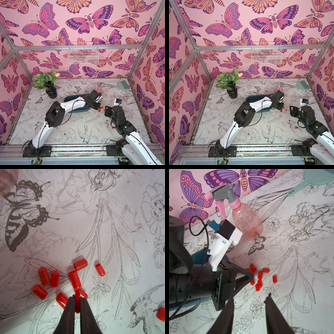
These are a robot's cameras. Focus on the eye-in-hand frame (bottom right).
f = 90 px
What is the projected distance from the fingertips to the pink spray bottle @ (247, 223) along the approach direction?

about 21.9 cm

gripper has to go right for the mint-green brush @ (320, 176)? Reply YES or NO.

YES

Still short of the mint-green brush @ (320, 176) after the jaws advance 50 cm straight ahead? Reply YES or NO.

NO

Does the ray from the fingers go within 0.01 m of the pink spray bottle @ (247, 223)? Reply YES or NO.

NO

